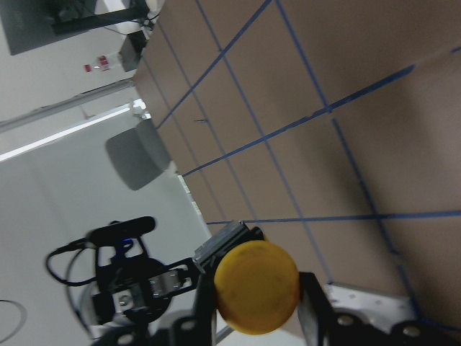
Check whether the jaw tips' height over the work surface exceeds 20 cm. Yep.
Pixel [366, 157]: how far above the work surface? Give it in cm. 0.0
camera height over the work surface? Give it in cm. 49.3
